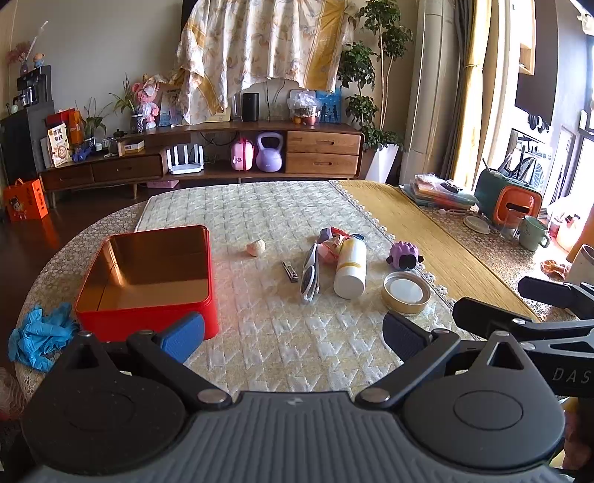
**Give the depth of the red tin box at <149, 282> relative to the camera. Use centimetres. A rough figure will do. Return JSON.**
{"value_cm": 40}

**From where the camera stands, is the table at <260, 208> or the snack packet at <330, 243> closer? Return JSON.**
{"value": "snack packet"}

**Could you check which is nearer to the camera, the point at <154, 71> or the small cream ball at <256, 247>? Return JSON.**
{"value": "small cream ball at <256, 247>"}

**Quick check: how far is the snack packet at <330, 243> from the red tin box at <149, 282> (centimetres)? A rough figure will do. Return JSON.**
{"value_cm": 30}

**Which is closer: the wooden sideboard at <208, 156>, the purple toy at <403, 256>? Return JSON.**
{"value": "purple toy"}

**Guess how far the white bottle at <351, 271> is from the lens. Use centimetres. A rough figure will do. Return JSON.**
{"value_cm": 38}

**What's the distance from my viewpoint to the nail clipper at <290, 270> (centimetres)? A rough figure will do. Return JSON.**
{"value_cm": 44}

